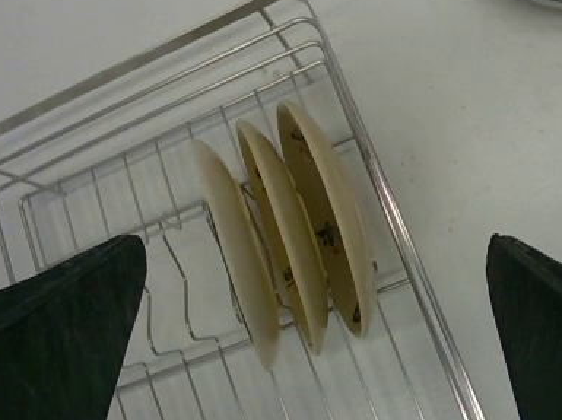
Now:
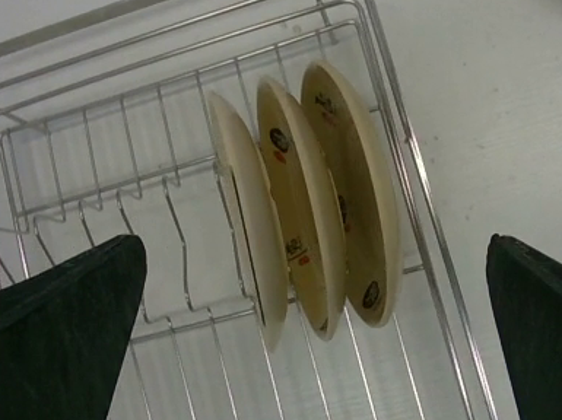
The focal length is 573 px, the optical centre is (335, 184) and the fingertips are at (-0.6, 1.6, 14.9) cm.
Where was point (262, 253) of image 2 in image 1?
[243, 276]
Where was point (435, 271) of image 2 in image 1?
[419, 286]
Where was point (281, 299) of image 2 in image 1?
[270, 320]
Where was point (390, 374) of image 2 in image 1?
[391, 388]
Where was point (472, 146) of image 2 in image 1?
[447, 162]
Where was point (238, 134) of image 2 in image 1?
[216, 174]
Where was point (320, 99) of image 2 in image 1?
[295, 135]
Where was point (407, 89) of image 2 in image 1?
[379, 116]
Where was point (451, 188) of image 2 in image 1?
[431, 204]
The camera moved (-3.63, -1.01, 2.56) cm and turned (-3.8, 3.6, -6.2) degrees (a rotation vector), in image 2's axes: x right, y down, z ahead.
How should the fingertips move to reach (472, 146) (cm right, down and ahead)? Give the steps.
In image 1: (447, 162)
Lens distortion: small
Corrected for the turn = (447, 162) rotated by (3.8, -3.6, 6.2) degrees = (414, 135)
Parallax in x = 414 - 472 = -58 px
Pixels from centre = 414 - 335 = 79 px
Depth = (focal length * move right - pixels from centre * move ahead) / parallax = (573 * (-3.63) - 79 * 2.56) / (-58) = (-2079.99 - 202.24) / (-58) = -2282.23 / (-58) = 39.3 cm
Right of the camera = (x - centre x) * depth / focal length = (472 - 335) * 39.3 / 573 = 9.4 cm
Down from the camera = (y - centre y) * depth / focal length = (146 - 184) * 39.3 / 573 = -2.6 cm
From the fingertips = (right, down, depth) - fingertips = (9.4, -2.6, 39.3) - (-0.6, 1.6, 14.9) = (10.0, -4.2, 24.4) cm
Would the fingertips close on that exact spot? no
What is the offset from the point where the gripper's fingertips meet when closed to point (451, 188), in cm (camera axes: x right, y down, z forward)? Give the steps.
In image 1: (431, 204)
Lens distortion: small
Corrected for the turn = (431, 204) rotated by (3.8, -3.6, 6.2) degrees = (394, 174)
Parallax in x = 394 - 451 = -57 px
Pixels from centre = 394 - 335 = 59 px
Depth = (focal length * move right - pixels from centre * move ahead) / parallax = (573 * (-3.63) - 59 * 2.56) / (-57) = (-2079.99 - 151.04) / (-57) = -2231.03 / (-57) = 39.1 cm
Right of the camera = (x - centre x) * depth / focal length = (451 - 335) * 39.1 / 573 = 7.9 cm
Down from the camera = (y - centre y) * depth / focal length = (188 - 184) * 39.1 / 573 = 0.3 cm
From the fingertips = (right, down, depth) - fingertips = (7.9, 0.3, 39.1) - (-0.6, 1.6, 14.9) = (8.5, -1.3, 24.2) cm
Would the fingertips close on that exact spot? no
